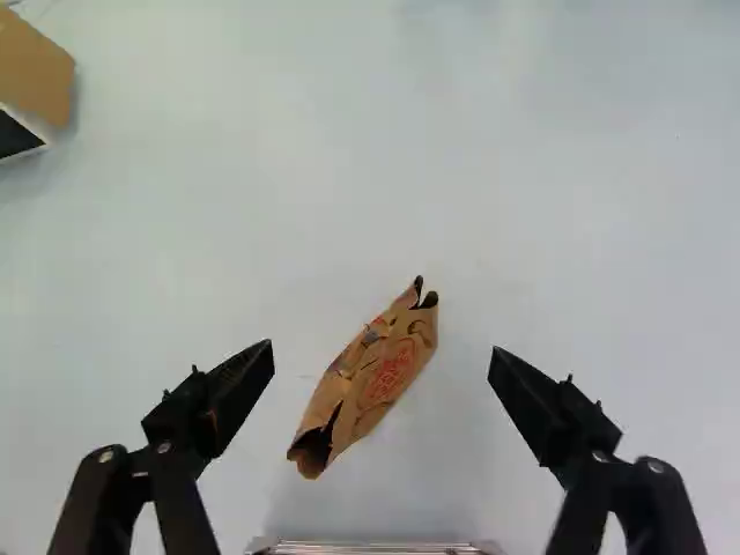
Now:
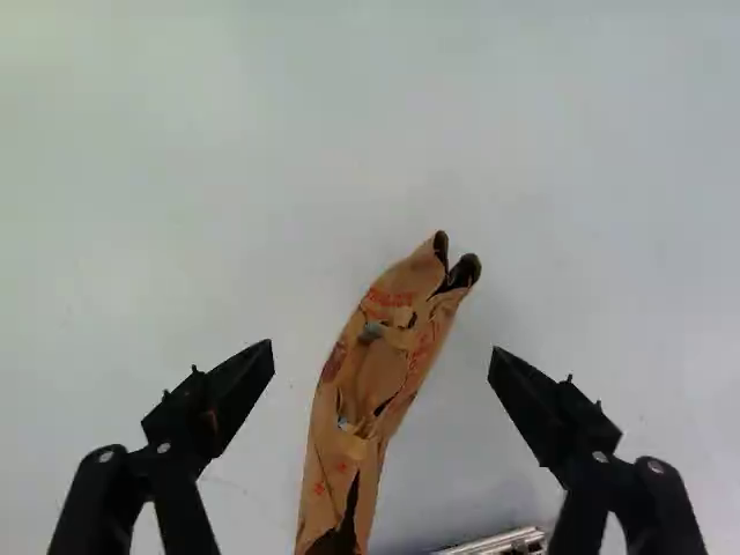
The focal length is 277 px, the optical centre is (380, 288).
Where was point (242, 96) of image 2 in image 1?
[326, 178]
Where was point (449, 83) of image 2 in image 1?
[464, 194]
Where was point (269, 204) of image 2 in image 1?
[325, 246]
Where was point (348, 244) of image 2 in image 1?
[371, 284]
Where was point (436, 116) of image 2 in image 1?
[451, 212]
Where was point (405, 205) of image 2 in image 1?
[416, 266]
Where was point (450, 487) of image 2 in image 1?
[406, 491]
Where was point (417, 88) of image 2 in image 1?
[441, 193]
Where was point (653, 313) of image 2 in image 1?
[600, 389]
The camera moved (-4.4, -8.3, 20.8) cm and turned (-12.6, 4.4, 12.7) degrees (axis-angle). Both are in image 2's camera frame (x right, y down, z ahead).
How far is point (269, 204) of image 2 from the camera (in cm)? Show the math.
Same point in image 1: (325, 246)
Lens distortion: small
Without the rotation = (325, 246) rotated by (12.6, -4.4, -12.7) degrees = (283, 196)
Parallax in x = 283 - 269 = 14 px
Pixels from centre = 283 - 380 = -97 px
Depth = (focal length × move right - pixels from centre × move ahead) / parallax = (277 × (-4.4) - (-97) × 20.8) / 14 = (-1218.8 - (-2017.6)) / 14 = 798.8 / 14 = 57.1 cm
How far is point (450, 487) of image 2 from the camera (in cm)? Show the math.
Same point in image 1: (406, 491)
Lens distortion: small
Without the rotation = (406, 491) rotated by (12.6, -4.4, -12.7) degrees = (415, 402)
Parallax in y = 402 - 487 = -85 px
Pixels from centre = 402 - 288 = 114 px
Depth = (focal length × move down - pixels from centre × move ahead) / parallax = (277 × (-8.3) - 114 × 20.8) / (-85) = (-2299.1 - 2371.2) / (-85) = -4670.3 / (-85) = 54.9 cm
